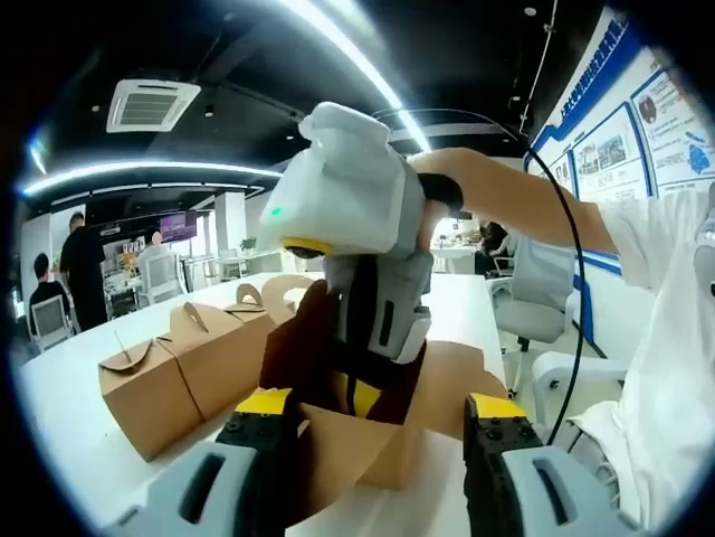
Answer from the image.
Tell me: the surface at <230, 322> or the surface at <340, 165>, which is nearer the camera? the surface at <340, 165>
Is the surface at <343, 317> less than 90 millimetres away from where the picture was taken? no
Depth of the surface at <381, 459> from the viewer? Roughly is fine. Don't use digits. eighty-four millimetres
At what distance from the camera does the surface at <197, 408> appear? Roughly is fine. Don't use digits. one hundred sixty-seven millimetres
